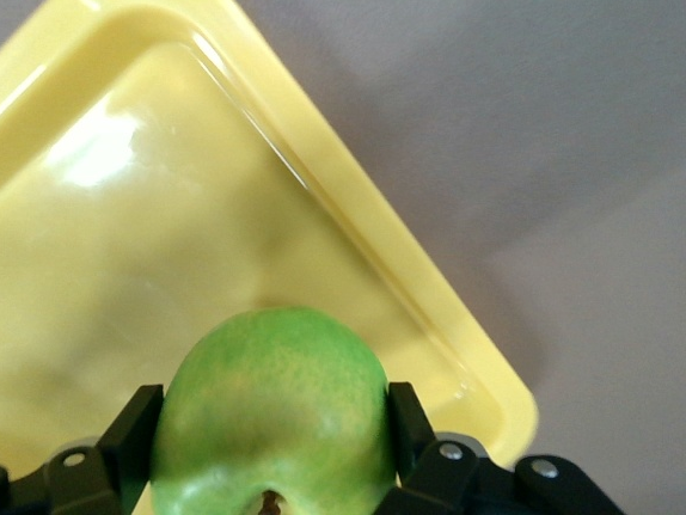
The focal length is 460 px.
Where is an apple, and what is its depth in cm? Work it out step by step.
Location: (271, 415)
Edge pixels: (161, 411), (398, 411)
Size in pixels = 398 - 161 = 237 px
Physical size ≈ 7.1 cm
Depth = focal length × physical size / size in pixels = 460 × 7.1 / 237 = 13.8 cm
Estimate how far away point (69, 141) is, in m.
0.18
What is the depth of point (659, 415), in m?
0.25
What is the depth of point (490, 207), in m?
0.20
